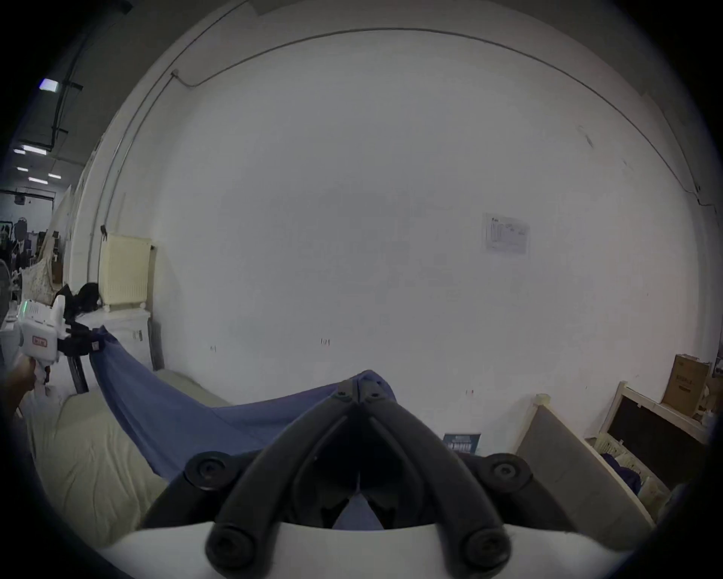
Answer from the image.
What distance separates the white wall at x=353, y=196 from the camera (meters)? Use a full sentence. The camera sees the white wall at x=353, y=196 at a depth of 0.812 meters.
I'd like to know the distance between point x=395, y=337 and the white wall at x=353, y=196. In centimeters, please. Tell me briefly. Straight-line distance, point x=395, y=337 to the white wall at x=353, y=196: 57.8 centimeters.
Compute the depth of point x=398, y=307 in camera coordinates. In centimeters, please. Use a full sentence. The distance from the camera to point x=398, y=307 is 77.9 centimeters.
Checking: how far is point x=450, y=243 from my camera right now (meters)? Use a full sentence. The distance from the camera to point x=450, y=243 is 0.743 meters.
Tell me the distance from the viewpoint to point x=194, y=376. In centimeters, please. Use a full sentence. The estimated depth of point x=194, y=376 from the camera is 97.8 centimeters.
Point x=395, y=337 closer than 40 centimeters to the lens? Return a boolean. false
